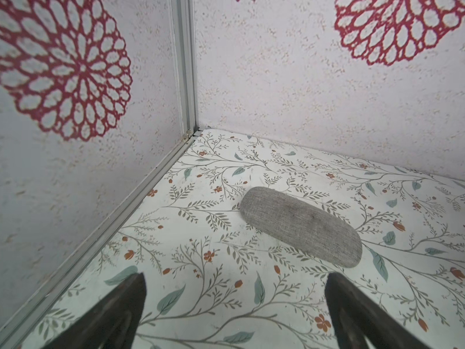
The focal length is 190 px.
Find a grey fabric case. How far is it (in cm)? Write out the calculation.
Position in the image: (292, 221)
Edge pixels: (293, 246), (312, 206)
Apparent span = √((312 − 293)² + (246 − 206)²) = 44 px
Real span ≈ 5.7 cm
Distance from the camera = focal length × real span / apparent span = 190 × 5.7 / 44 = 24.6 cm
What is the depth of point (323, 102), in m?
0.44
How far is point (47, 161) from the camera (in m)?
0.23
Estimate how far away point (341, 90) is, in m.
0.41
